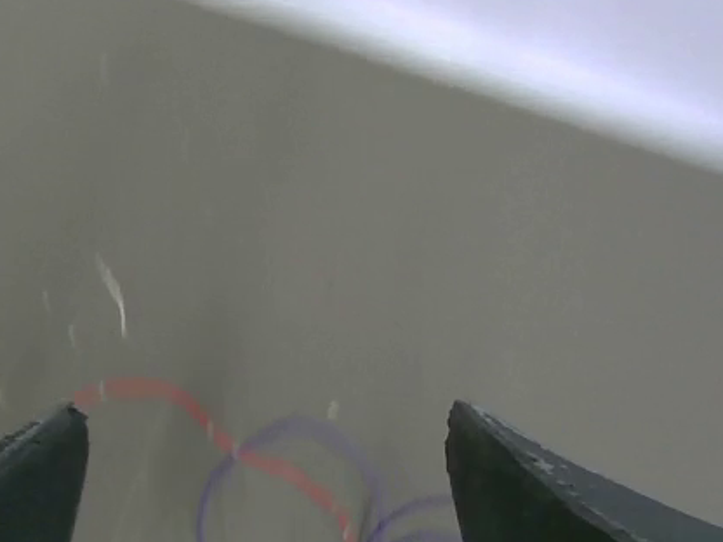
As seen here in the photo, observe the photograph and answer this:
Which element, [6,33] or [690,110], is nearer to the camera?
[6,33]

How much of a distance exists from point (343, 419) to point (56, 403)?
0.468 feet

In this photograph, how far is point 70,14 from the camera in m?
0.413

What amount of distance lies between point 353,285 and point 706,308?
0.228 meters

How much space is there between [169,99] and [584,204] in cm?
26.9

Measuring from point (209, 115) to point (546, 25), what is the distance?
21.3 cm

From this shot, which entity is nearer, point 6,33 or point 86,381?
point 86,381

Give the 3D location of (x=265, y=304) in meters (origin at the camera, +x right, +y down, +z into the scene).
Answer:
(-0.052, 0.018, 0.363)

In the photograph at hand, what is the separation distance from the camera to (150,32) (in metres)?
0.424

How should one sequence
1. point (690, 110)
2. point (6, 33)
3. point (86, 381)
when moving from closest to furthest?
point (86, 381) < point (6, 33) < point (690, 110)

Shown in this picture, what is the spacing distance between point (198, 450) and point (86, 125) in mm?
198

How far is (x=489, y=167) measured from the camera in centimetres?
44.9

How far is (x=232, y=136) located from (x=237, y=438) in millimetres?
181

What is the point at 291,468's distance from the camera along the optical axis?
0.328 metres

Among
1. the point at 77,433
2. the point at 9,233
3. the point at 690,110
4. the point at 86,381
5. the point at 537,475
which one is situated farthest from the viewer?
the point at 690,110

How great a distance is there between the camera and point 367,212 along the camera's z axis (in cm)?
40.8

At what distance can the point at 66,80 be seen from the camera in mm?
391

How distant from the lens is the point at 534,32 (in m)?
0.447

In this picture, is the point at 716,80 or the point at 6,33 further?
the point at 716,80

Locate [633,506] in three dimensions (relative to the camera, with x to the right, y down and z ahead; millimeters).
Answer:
(36, 32, 93)

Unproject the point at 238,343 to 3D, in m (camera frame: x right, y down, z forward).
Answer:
(-0.064, 0.038, 0.350)

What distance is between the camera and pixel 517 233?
0.432 metres

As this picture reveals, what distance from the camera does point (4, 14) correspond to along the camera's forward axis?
39.9 centimetres
